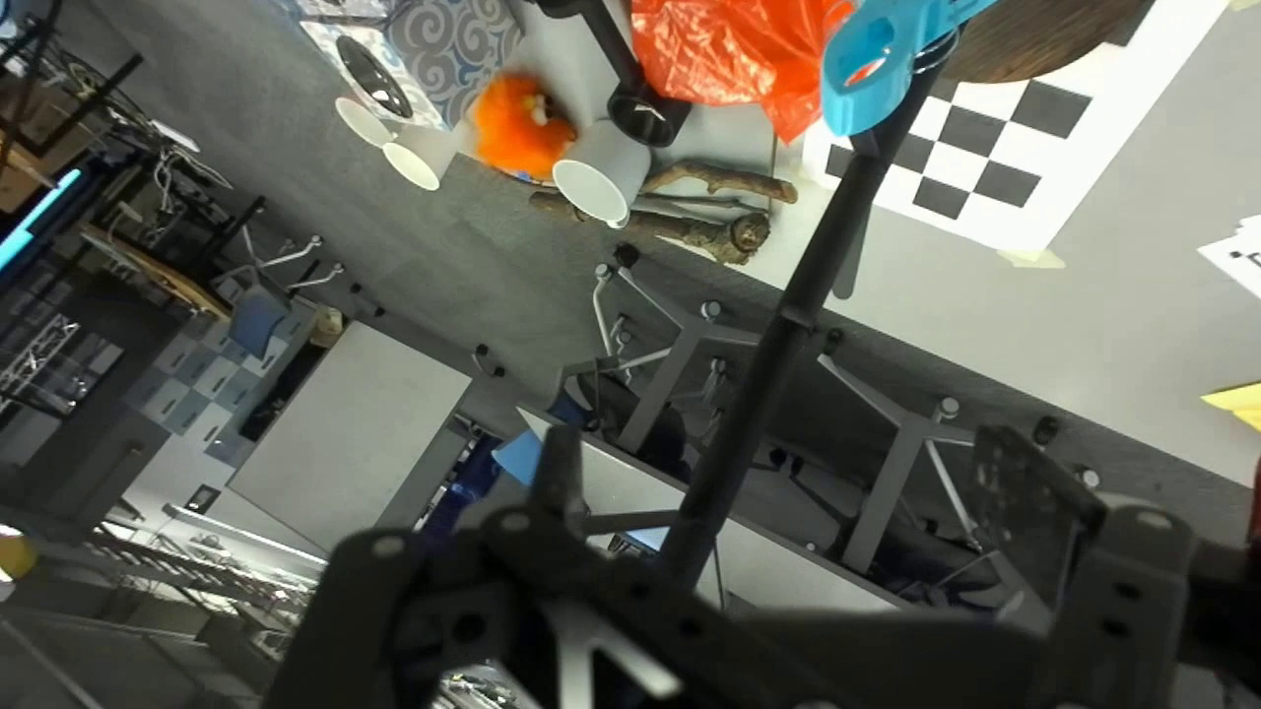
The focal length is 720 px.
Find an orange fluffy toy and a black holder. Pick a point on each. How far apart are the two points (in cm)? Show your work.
Orange fluffy toy: pixel (527, 136), depth ≈ 76.4 cm
Black holder: pixel (645, 114), depth ≈ 66.3 cm
Gap in the image plane ≈ 12.4 cm
Depth gap = 76.4 − 66.3 = 10.1 cm
Total distance = √(gap in the image plane² + depth gap²) = √(12.4² + 10.1²) = 16.0 cm
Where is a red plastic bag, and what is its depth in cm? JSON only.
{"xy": [729, 52], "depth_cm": 55.4}
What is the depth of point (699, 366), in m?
3.160
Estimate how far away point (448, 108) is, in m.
0.659
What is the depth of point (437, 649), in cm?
11.2
